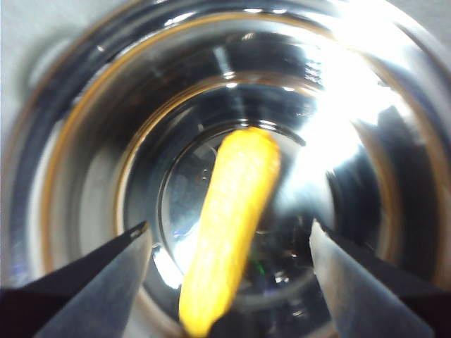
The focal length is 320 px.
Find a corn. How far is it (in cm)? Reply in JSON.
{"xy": [246, 168], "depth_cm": 18.8}
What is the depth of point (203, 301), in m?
0.180
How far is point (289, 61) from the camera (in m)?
0.193
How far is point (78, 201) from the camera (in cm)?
19.8
